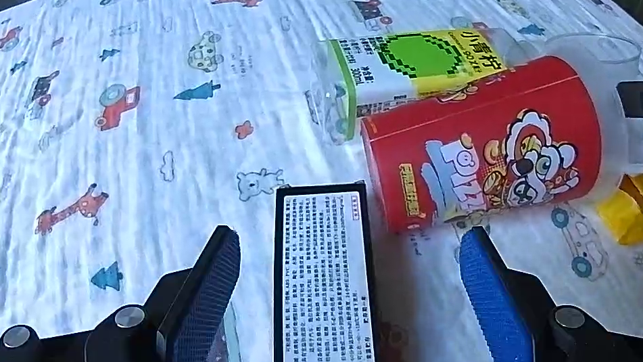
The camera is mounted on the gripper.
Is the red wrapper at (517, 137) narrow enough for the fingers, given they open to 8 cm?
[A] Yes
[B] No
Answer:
A
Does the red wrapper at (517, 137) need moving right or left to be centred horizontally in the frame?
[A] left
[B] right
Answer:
A
